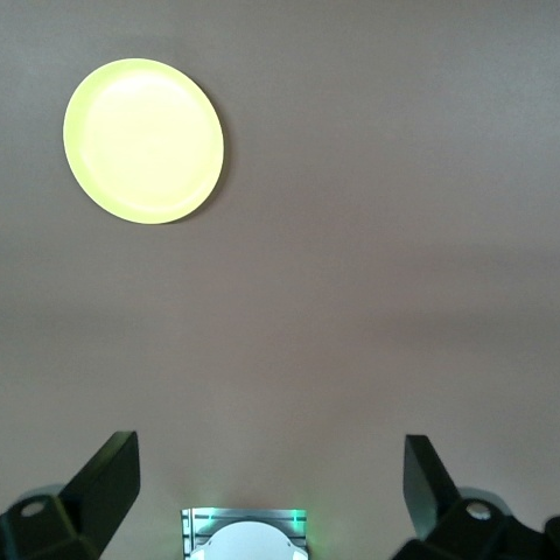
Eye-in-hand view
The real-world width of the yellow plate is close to 18.7 cm.
